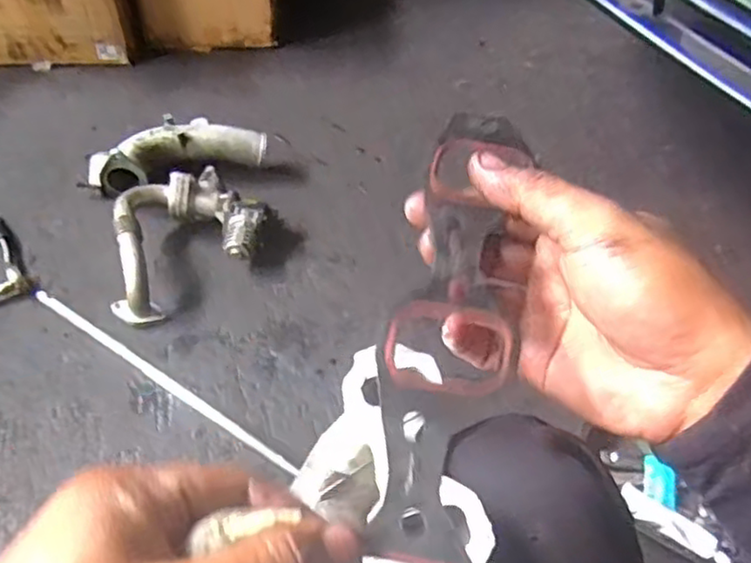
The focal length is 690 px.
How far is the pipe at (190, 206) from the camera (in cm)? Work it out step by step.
Endpoints: (159, 183), (159, 322)
True span ~ 21.5 cm
Span in the image = 322 - 183 = 139 px
Depth = focal length * true span / span in the image = 690 * 21.5 / 139 = 106.7 cm
